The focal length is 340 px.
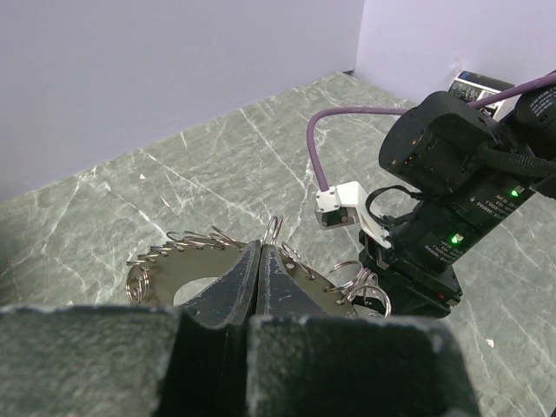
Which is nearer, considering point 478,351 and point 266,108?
point 478,351

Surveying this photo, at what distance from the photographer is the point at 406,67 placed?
812 millimetres

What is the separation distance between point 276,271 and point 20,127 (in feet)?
1.932

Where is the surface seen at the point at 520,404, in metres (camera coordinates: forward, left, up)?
(0.336, -0.243, -0.193)

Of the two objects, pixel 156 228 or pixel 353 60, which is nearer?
pixel 156 228

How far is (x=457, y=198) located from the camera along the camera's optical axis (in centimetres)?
26.9

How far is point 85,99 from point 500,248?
26.77 inches

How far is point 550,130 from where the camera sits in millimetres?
230

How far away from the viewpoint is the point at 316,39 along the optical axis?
0.802m

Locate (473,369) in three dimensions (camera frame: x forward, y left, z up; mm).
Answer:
(360, -210, -170)

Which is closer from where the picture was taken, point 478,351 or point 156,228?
point 478,351

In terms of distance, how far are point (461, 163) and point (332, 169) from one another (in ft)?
1.194

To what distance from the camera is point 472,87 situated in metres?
0.639

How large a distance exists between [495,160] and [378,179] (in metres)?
0.352

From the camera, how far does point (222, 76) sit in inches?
27.50

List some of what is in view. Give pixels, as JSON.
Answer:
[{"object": "keyring", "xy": [294, 254]}]

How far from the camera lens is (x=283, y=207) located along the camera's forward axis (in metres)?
0.542

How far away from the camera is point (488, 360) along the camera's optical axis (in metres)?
0.367
